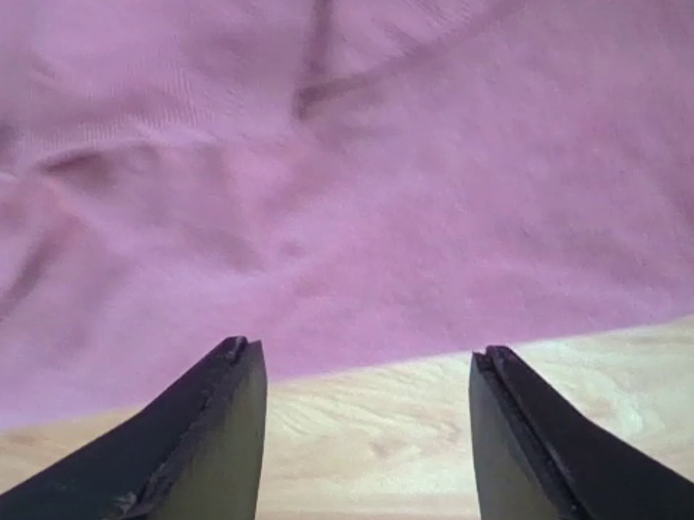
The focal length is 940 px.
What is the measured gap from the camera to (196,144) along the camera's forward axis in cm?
26.3

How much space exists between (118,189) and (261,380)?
0.15 metres

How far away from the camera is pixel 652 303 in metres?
0.24

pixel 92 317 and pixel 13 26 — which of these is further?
pixel 92 317

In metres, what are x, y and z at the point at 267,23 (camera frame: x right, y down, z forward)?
(-0.020, -0.059, 0.234)

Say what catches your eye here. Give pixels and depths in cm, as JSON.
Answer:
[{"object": "shirt", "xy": [213, 12], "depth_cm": 23.8}]

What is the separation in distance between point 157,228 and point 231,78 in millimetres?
61

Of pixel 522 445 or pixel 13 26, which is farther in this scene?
pixel 13 26

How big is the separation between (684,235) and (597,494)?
0.508 ft

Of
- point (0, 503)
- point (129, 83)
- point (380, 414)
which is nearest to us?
point (0, 503)

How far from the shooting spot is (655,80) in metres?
0.20

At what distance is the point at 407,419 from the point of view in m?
0.29

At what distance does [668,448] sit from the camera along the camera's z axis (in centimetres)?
26.1

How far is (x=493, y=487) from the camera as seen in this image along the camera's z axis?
0.11m

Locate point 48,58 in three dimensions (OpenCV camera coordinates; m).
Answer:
(-0.085, -0.058, 0.267)

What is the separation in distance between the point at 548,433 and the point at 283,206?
17.3 centimetres

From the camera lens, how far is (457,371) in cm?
27.5

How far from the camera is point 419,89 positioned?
22.8 cm
